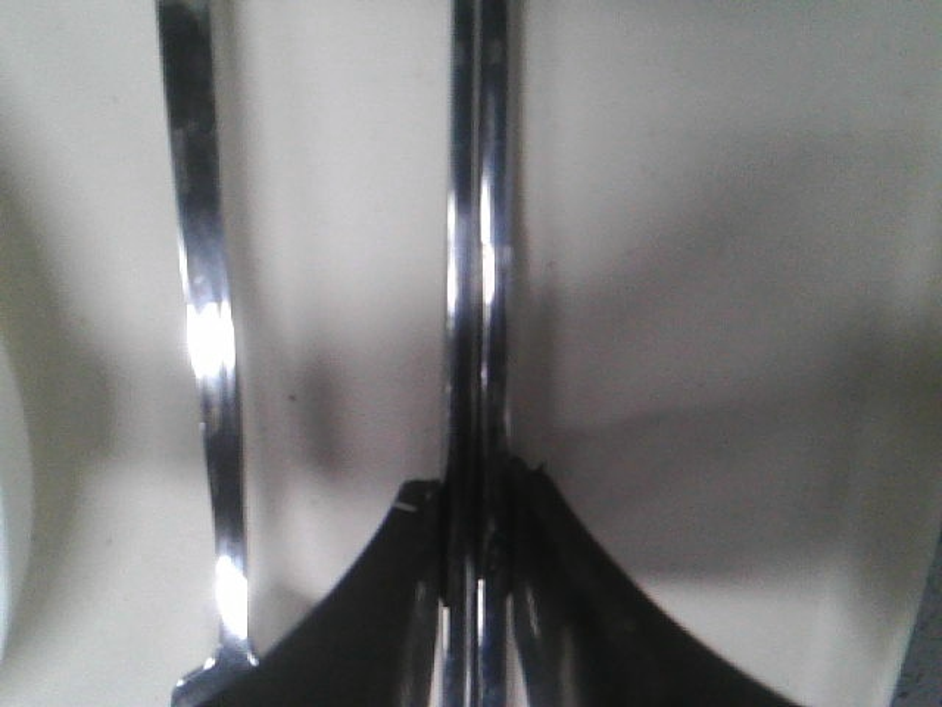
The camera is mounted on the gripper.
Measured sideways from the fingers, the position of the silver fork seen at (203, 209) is 4.3 centimeters to the left.
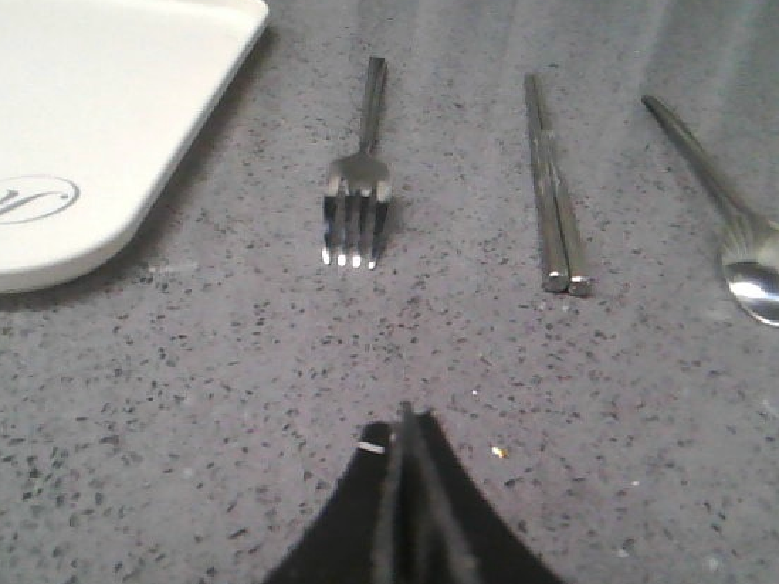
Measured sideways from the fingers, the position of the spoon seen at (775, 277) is 13.0 centimeters to the right.
